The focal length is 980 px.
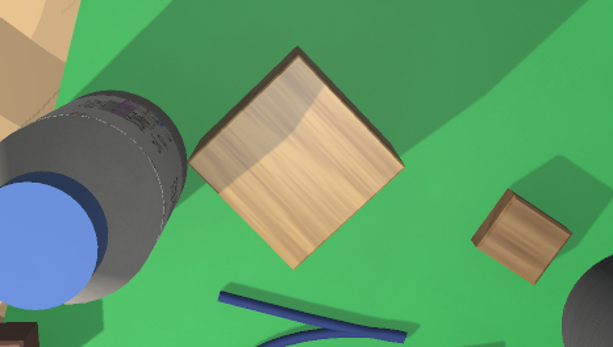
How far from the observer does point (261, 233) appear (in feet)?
0.93

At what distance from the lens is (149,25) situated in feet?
1.03

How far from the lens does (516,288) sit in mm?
333

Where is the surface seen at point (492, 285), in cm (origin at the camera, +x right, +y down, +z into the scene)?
(6.4, 3.8, 33.3)

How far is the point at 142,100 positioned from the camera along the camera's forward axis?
31.3 centimetres

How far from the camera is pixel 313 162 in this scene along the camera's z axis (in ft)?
0.92

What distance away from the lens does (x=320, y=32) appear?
1.037 feet

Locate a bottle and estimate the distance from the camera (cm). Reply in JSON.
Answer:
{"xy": [74, 201], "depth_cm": 21.8}

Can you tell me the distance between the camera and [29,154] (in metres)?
0.24

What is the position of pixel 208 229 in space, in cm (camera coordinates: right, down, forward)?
(-3.3, 1.9, 32.8)

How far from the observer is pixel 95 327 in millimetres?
334

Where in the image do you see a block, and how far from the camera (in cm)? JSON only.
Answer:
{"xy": [295, 158], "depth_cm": 27.8}
